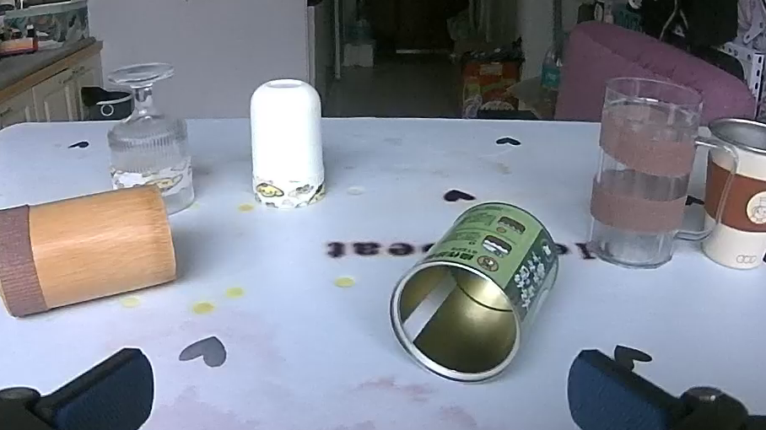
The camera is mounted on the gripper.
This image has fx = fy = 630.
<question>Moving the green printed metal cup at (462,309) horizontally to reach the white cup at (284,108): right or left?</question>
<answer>Left</answer>
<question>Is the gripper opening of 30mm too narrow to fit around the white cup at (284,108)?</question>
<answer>Yes</answer>
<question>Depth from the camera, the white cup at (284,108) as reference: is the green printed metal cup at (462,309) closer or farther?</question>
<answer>Closer</answer>
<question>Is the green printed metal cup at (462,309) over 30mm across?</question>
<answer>Yes</answer>
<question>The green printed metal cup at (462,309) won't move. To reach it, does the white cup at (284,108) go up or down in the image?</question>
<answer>Down</answer>
